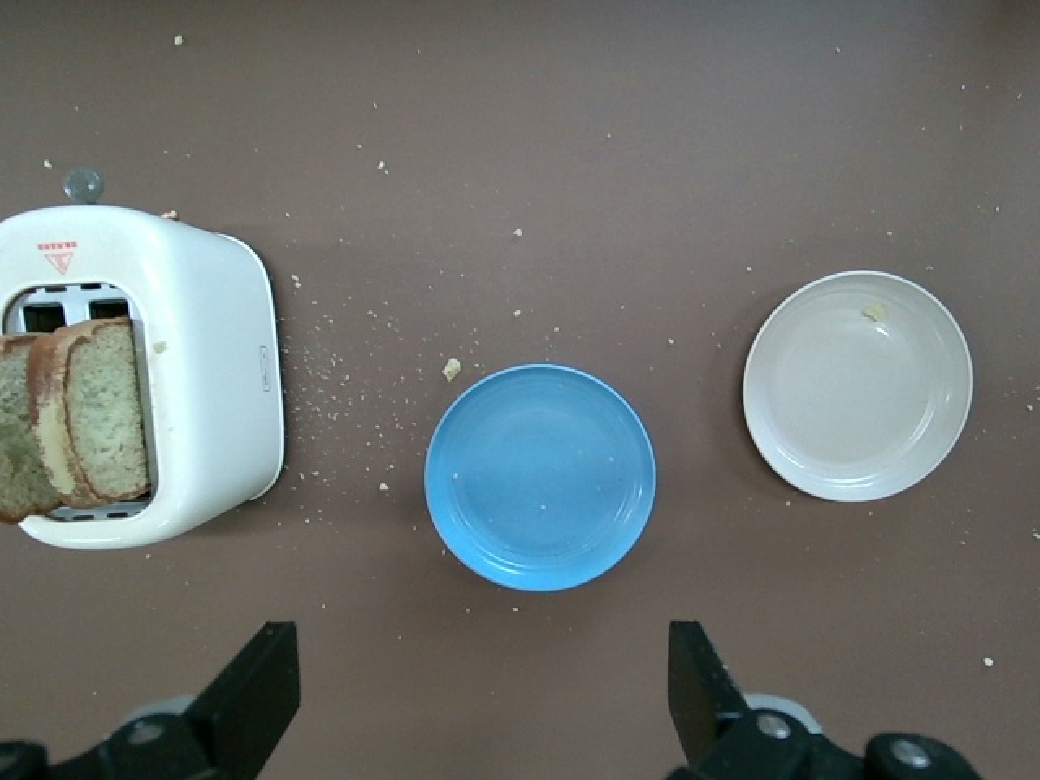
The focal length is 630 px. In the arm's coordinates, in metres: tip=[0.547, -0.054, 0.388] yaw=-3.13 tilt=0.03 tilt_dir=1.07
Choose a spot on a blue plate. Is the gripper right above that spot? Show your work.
Blue plate: pixel (540, 462)
Going straight down, the gripper lands at: (520, 418)
Gap right in the picture ≈ 0.017 m
Gap up in the picture ≈ -0.039 m
Picture right, in the arm's axes = (cos(yaw), sin(yaw)) = (cos(-3.13), sin(-3.13)) = (-1.000, -0.012)
Picture up, in the arm's axes = (-sin(yaw), cos(yaw)) = (0.012, -1.000)
Move = gap right × picture right + gap up × picture up = 0.017 × (-1.000, -0.012) + (-0.039) × (0.012, -1.000) = (-0.017, 0.039) m
Goal = tip + move = (0.547, -0.054) + (-0.017, 0.039) = (0.530, -0.015) m
Distance to move = √((-0.017)² + 0.039²) = 0.043 m
Lined up (within 0.02 m)? 0.043 ≥ 0.02, so no
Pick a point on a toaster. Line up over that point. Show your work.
Toaster: pixel (192, 288)
Going straight down, the gripper lands at: (520, 418)
Gap right in the picture ≈ -0.211 m
Gap up in the picture ≈ 0.110 m
Picture right, in the arm's axes = (cos(yaw), sin(yaw)) = (cos(-3.13), sin(-3.13)) = (-1.000, -0.012)
Picture up, in the arm's axes = (-sin(yaw), cos(yaw)) = (0.012, -1.000)
Move = gap right × picture right + gap up × picture up = -0.211 × (-1.000, -0.012) + 0.110 × (0.012, -1.000) = (0.212, -0.107) m
Goal = tip + move = (0.547, -0.054) + (0.212, -0.107) = (0.759, -0.161) m
Distance to move = √(0.212² + (-0.107)²) = 0.237 m
Lined up before the move (within 0.02 m)? 0.237 ≥ 0.02, so no
